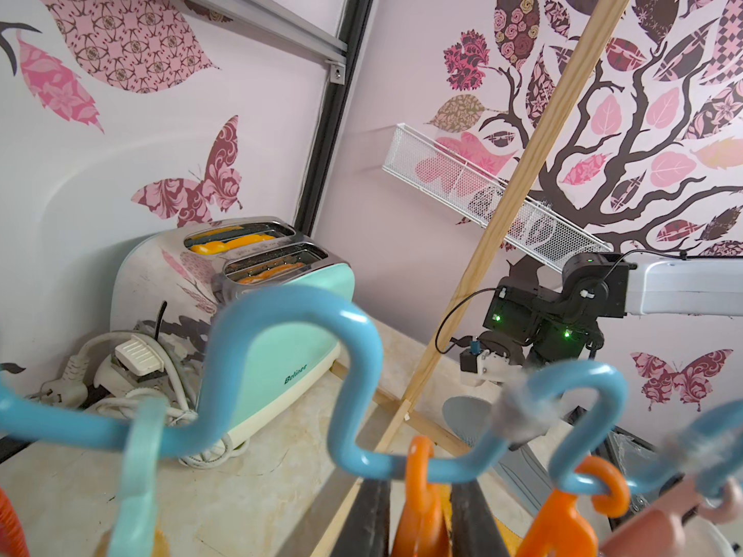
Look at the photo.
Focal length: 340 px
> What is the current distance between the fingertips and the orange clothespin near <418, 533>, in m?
Roughly 0.019 m.
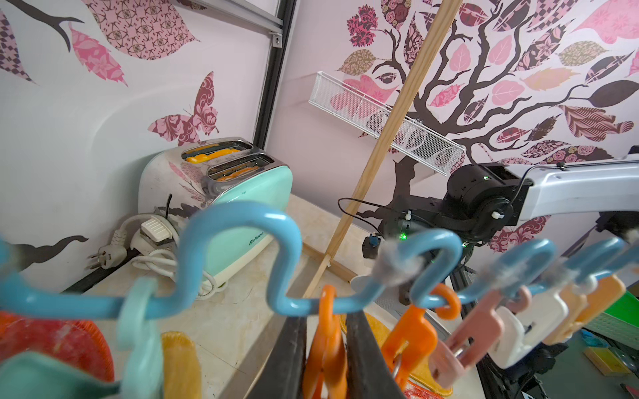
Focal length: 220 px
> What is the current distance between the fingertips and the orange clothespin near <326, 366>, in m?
Roughly 0.022 m.
